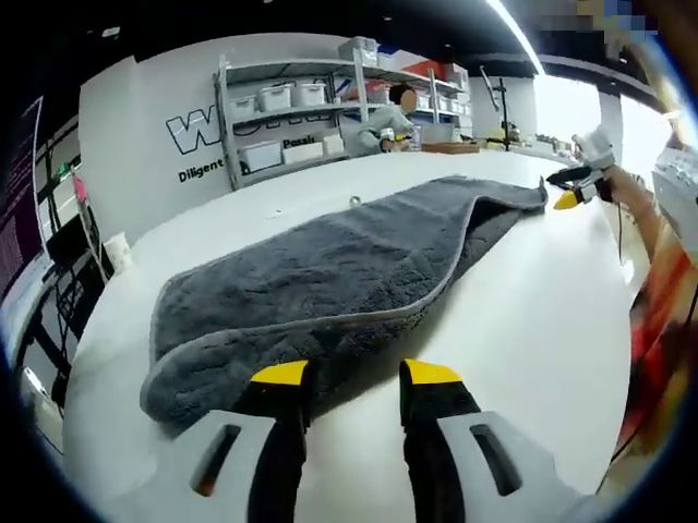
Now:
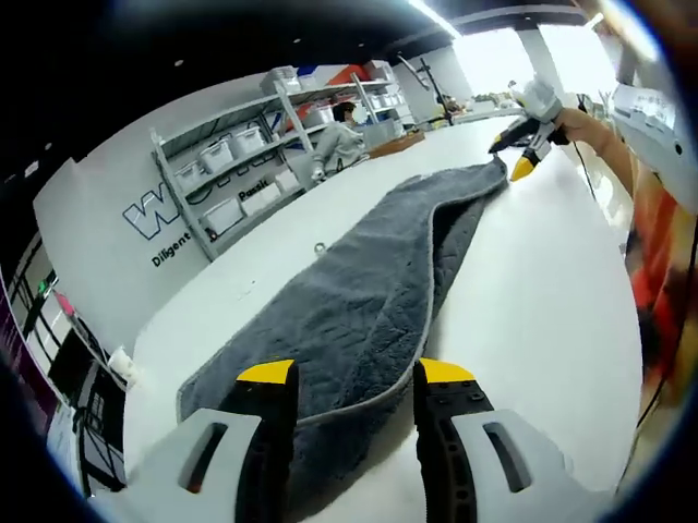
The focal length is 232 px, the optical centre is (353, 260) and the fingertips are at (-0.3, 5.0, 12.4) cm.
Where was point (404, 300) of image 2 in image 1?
[431, 253]
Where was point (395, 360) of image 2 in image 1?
[409, 297]
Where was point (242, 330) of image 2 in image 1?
[256, 245]
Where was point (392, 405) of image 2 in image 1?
[394, 327]
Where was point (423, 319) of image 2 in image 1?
[444, 273]
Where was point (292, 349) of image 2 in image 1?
[304, 269]
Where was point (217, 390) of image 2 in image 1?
[211, 289]
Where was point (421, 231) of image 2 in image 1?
[459, 211]
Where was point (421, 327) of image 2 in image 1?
[440, 279]
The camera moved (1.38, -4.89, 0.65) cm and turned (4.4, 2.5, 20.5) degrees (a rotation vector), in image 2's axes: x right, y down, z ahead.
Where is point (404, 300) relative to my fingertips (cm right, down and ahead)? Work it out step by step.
Match in image 1: (431, 253)
Lens distortion: small
With the camera's turn undone = (431, 253) rotated by (-4.4, -2.5, -20.5) degrees = (416, 246)
Disparity in y = 246 - 300 = -54 px
Pixels from centre = 246 - 260 = -14 px
Depth = (focal length * move down - pixels from centre * move ahead) / disparity = (232 * (-4.89) - (-14) * 0.65) / (-54) = (-1134.48 - (-9.1)) / (-54) = -1125.38 / (-54) = 20.8 cm
Right of the camera = (x - centre x) * depth / focal length = (404 - 353) * 20.8 / 232 = 4.6 cm
Down from the camera = (y - centre y) * depth / focal length = (300 - 260) * 20.8 / 232 = 3.6 cm
Offset = (right, down, depth) - fingertips = (4.6, 3.6, 20.8) - (-0.3, 5.0, 12.4) = (4.9, -1.4, 8.4) cm
Between the fingers? no
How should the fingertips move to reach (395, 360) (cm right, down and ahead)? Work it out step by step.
Match in image 1: (409, 297)
Lens distortion: too large to triangulate
Estimated depth ~ 16.3 cm
Right of the camera ~ 3.2 cm
Down from the camera ~ 7.6 cm
Offset = (right, down, depth) - fingertips = (3.2, 7.6, 16.3) - (-0.3, 5.0, 12.4) = (3.5, 2.6, 3.9) cm
Between the fingers? no
